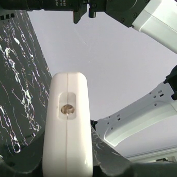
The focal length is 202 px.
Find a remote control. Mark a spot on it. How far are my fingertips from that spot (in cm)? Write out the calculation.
Where the fingertips would meet: pixel (70, 128), depth ≈ 14.9 cm
Remote control: pixel (68, 126), depth ≈ 7.2 cm
Forward = object depth - fingertip depth = 7.2 - 14.9 = -7.7 cm
Right of the fingertips ≈ 0.0 cm
Down from the fingertips ≈ -1.1 cm
Straight-line distance = sqrt(forward^2 + right^2 + down^2) = sqrt((-7.7)^2 + 0.0^2 + (-1.1)^2) = 7.8 cm
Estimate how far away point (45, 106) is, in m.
0.598
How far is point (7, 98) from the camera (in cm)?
41.7
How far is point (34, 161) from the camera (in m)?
0.079
